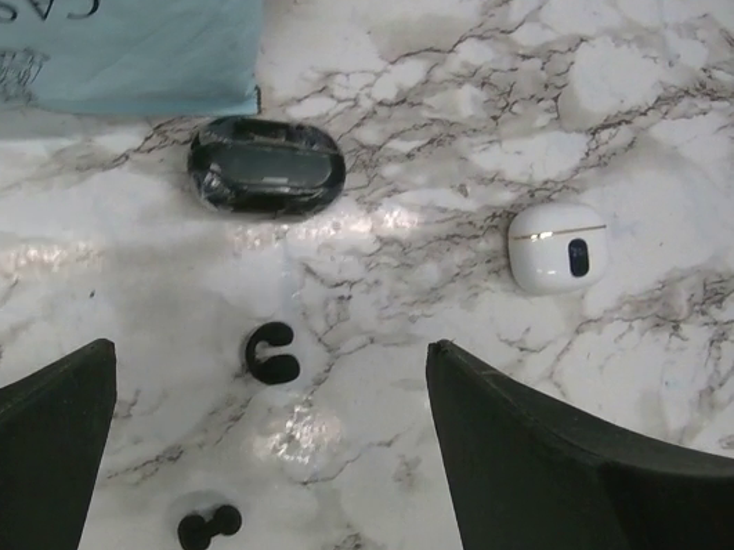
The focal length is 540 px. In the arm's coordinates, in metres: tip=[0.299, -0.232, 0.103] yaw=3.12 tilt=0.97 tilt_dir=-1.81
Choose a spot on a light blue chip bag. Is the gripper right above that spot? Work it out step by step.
Light blue chip bag: at (100, 29)
Spot straight below the gripper: (218, 340)
Gap right in the picture: about -0.048 m
Gap up in the picture: about 0.097 m
Picture right, in the arm's axes = (cos(yaw), sin(yaw)) = (cos(3.12), sin(3.12)) = (-1.000, 0.022)
Picture up, in the arm's axes = (-sin(yaw), cos(yaw)) = (-0.022, -1.000)
Move = gap right * picture right + gap up * picture up = -0.048 * (-1.000, 0.022) + 0.097 * (-0.022, -1.000) = (0.046, -0.098) m
Target = tip + move = (0.299, -0.232) + (0.046, -0.098) = (0.345, -0.330) m
Length of the move = sqrt(0.046^2 + (-0.098)^2) = 0.108 m
Lined up (within 0.02 m)? 0.108 >= 0.02, so no
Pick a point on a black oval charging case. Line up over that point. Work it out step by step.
Black oval charging case: at (250, 166)
Spot straight below the gripper: (218, 340)
Gap right in the picture: about 0.008 m
Gap up in the picture: about 0.069 m
Picture right, in the arm's axes = (cos(yaw), sin(yaw)) = (cos(3.12), sin(3.12)) = (-1.000, 0.022)
Picture up, in the arm's axes = (-sin(yaw), cos(yaw)) = (-0.022, -1.000)
Move = gap right * picture right + gap up * picture up = 0.008 * (-1.000, 0.022) + 0.069 * (-0.022, -1.000) = (-0.010, -0.069) m
Target = tip + move = (0.299, -0.232) + (-0.010, -0.069) = (0.289, -0.301) m
Length of the move = sqrt((-0.010)^2 + (-0.069)^2) = 0.070 m
Lined up already (within 0.02 m)? 0.070 >= 0.02, so no
